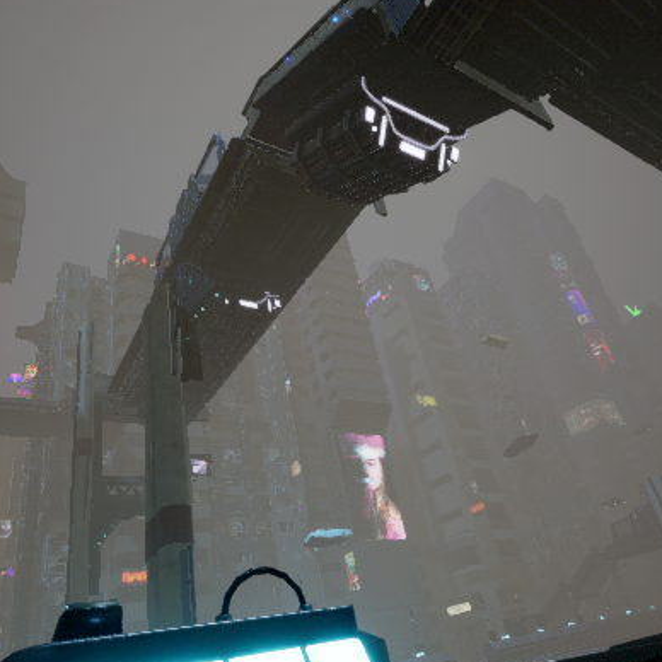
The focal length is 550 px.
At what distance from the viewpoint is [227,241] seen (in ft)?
69.3

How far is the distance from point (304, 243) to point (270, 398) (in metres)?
51.2

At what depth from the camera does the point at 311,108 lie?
16.5m

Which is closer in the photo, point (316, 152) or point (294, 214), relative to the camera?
point (316, 152)

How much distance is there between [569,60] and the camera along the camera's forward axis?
14.0 meters

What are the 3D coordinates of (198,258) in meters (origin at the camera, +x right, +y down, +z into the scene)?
(-5.31, -2.80, 21.99)

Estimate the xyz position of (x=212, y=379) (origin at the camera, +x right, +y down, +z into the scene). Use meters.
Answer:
(-6.00, 2.53, 27.22)

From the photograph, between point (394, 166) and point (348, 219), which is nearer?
point (394, 166)

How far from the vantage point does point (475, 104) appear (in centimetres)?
1528

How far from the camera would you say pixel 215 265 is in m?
22.1

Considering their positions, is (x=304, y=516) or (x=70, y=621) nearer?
(x=70, y=621)

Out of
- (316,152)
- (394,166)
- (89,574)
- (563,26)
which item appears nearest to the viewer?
(563,26)

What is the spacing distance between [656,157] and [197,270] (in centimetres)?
1644

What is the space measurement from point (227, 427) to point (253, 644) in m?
67.4

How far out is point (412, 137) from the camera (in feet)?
49.1

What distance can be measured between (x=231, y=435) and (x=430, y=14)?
200ft

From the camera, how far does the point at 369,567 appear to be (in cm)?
6290

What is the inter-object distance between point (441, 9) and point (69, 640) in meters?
13.0

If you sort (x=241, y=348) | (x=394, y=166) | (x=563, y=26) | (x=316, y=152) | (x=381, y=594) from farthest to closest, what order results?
1. (x=381, y=594)
2. (x=241, y=348)
3. (x=316, y=152)
4. (x=394, y=166)
5. (x=563, y=26)

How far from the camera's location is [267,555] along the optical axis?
2428 inches

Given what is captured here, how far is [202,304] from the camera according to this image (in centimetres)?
2084

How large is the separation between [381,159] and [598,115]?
6.37 m

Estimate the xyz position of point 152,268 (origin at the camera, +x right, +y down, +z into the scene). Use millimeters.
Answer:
(-22195, -7450, 68150)
